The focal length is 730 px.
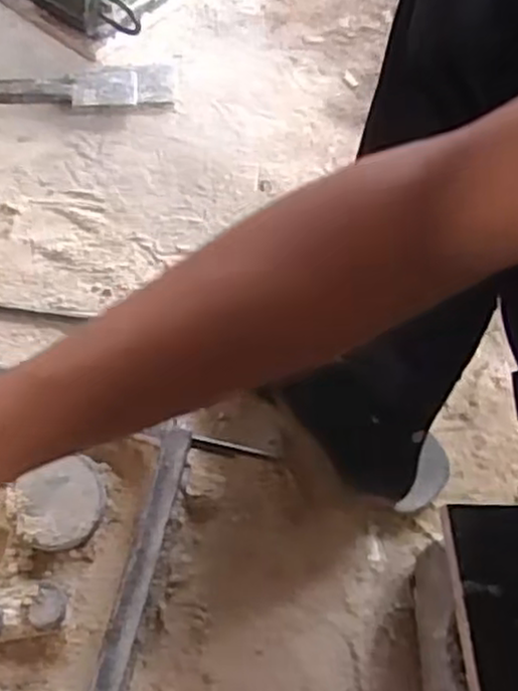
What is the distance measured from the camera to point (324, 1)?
1015 mm

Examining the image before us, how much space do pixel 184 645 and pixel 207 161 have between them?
517 mm

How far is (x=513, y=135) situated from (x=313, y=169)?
1.846ft

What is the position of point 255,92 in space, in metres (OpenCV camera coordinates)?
(-0.005, -0.327, 0.914)

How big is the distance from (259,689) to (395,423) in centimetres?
24.6

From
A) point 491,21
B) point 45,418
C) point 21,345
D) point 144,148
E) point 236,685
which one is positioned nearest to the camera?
point 45,418

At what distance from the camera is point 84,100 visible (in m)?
0.860

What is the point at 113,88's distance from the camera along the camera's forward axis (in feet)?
2.843

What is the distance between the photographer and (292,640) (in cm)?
65.9

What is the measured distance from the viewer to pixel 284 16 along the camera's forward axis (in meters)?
0.993

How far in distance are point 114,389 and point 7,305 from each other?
19.41 inches

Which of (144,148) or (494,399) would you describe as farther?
(144,148)

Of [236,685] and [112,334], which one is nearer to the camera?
[112,334]

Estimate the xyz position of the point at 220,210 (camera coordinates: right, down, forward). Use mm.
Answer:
(-46, -157, 830)

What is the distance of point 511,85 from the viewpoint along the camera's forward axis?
46.7 cm

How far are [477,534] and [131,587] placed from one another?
240mm

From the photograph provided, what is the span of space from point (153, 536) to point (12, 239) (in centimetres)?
40.2

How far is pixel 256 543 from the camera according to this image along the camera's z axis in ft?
2.239

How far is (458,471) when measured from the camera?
2.421 ft

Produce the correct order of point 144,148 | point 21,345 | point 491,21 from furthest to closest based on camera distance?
point 144,148
point 21,345
point 491,21

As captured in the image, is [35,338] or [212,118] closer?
[35,338]

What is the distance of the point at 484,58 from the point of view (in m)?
0.459

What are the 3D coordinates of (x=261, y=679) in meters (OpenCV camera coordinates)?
(-0.003, 0.271, 0.644)
